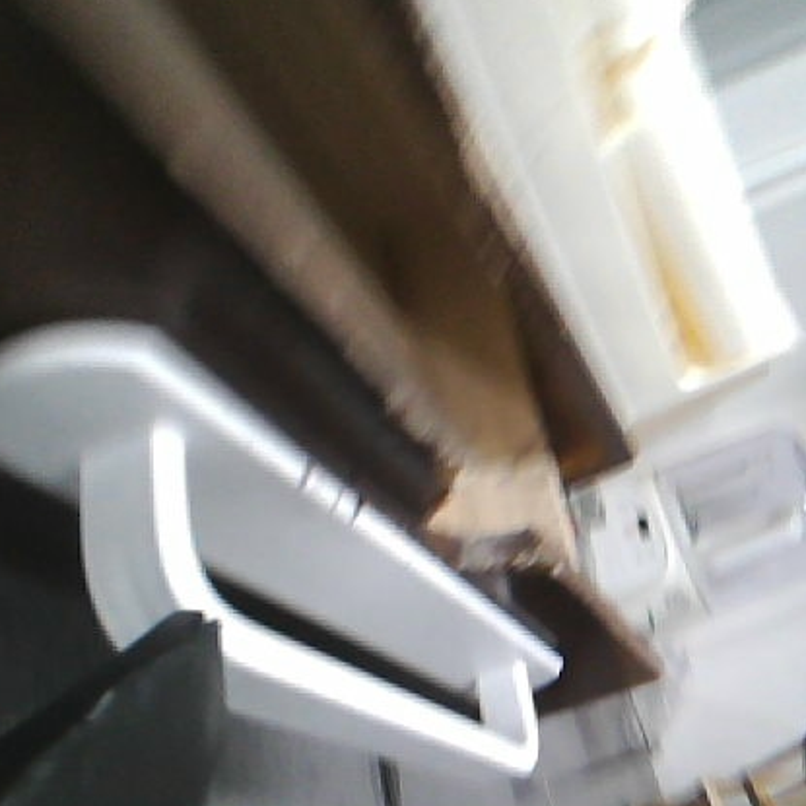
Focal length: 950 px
After going 1 inch forward, am I still short of the white handle at <298, 573>?
A. No
B. Yes
B
Tell me which way, left or right, the TCP should go for the white handle at <298, 573>.
A. right
B. left
B
